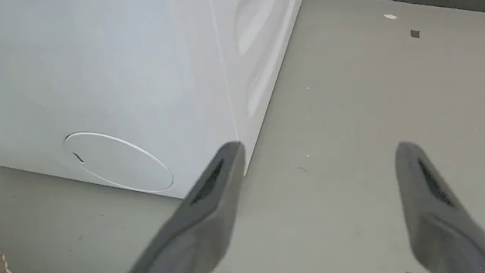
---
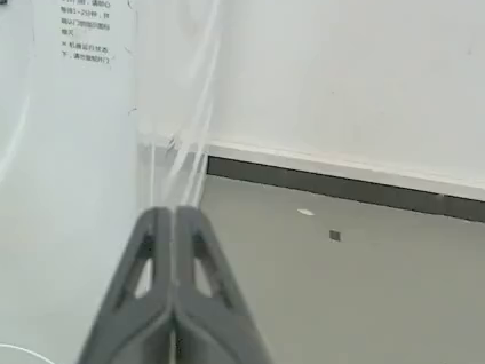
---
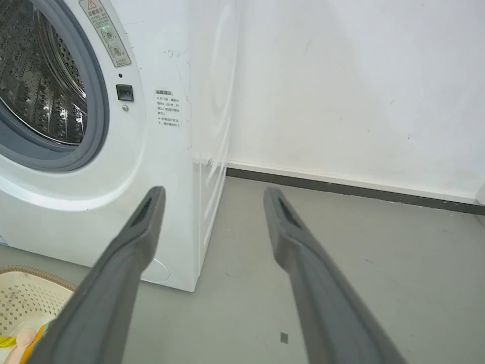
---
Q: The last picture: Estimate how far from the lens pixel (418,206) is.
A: 96.5 centimeters.
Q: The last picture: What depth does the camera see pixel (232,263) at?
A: 68.8 centimeters.
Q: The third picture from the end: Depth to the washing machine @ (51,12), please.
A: 27.3 centimeters.
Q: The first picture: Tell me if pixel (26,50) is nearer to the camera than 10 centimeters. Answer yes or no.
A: No.
